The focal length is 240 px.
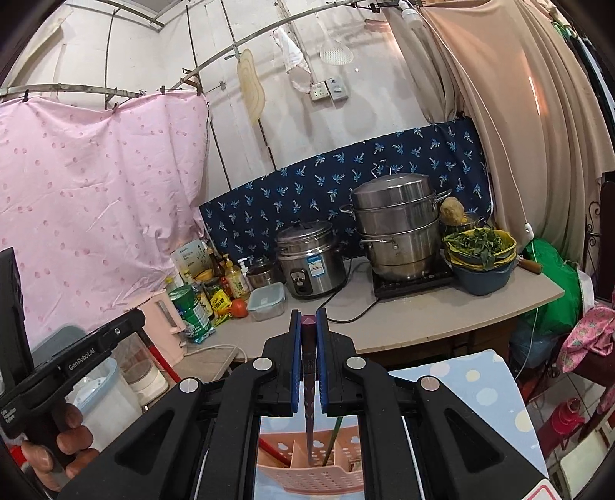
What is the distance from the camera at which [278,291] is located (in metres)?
0.931

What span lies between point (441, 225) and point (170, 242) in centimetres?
119.5

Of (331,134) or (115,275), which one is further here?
(331,134)

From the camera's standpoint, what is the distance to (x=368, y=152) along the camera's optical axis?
937mm

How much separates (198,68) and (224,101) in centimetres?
27.0

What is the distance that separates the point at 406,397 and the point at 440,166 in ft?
3.544

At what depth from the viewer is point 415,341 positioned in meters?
0.539

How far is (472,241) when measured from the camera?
0.552 meters

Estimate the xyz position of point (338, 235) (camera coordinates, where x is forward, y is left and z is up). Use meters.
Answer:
(1.120, -0.140, 0.107)

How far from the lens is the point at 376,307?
73.5cm

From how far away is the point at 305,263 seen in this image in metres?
0.861

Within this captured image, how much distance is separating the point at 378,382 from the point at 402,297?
0.732m

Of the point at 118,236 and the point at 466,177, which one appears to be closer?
the point at 118,236

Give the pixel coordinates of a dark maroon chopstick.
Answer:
(308,400)

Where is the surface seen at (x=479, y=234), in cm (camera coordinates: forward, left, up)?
(52.5, -46.3, 6.7)

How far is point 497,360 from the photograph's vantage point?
38.2 cm

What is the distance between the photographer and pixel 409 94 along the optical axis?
89.2 cm

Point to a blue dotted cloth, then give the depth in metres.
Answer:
[477,381], 0.363 metres

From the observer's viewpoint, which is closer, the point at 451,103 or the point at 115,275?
the point at 115,275
